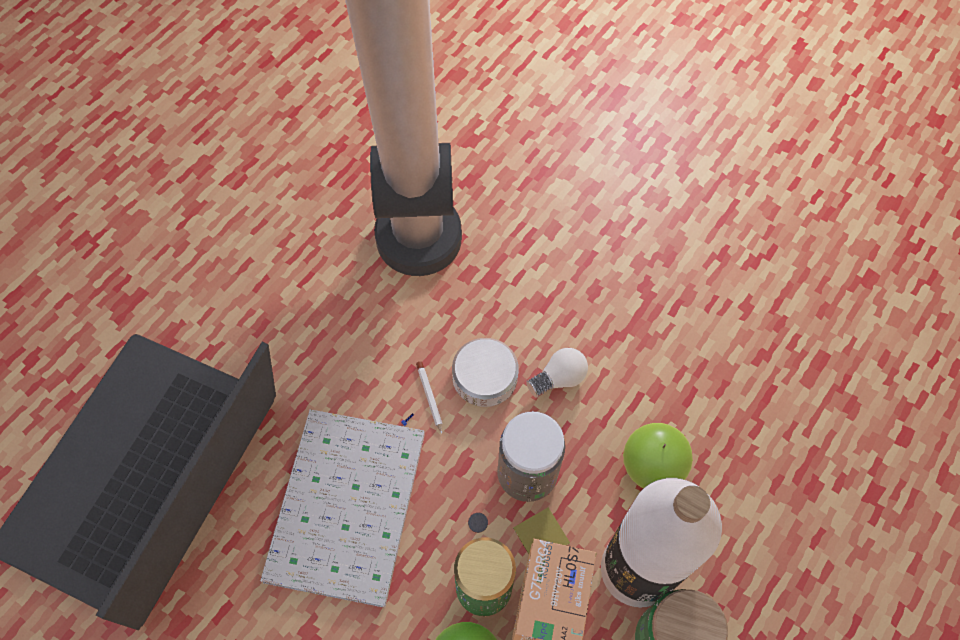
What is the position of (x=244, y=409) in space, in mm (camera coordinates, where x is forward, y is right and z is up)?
(1047, -266, -101)

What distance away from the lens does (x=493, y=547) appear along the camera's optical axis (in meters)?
0.992

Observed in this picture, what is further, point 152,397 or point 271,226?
point 271,226

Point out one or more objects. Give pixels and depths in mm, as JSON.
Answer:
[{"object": "pencil", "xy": [429, 395], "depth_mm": 1188}, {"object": "bulb", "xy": [560, 372], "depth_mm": 1166}]

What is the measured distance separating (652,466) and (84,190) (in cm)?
88.3

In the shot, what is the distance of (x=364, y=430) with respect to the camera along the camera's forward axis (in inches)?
45.70

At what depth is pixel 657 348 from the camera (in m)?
1.228

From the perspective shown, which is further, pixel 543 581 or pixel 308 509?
pixel 308 509

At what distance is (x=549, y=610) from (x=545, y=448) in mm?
184

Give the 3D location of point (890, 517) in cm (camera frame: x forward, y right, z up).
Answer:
(113.2, 50.1, -24.1)

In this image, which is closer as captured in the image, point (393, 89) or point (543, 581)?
point (393, 89)

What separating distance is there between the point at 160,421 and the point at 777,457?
0.776 metres

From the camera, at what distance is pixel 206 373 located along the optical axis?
1.196m

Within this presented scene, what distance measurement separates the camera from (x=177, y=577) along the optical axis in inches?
43.14

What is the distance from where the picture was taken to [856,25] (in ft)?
4.834

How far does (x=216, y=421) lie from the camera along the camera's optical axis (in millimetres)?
969

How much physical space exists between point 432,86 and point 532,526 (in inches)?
21.04

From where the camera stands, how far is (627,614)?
3.545ft
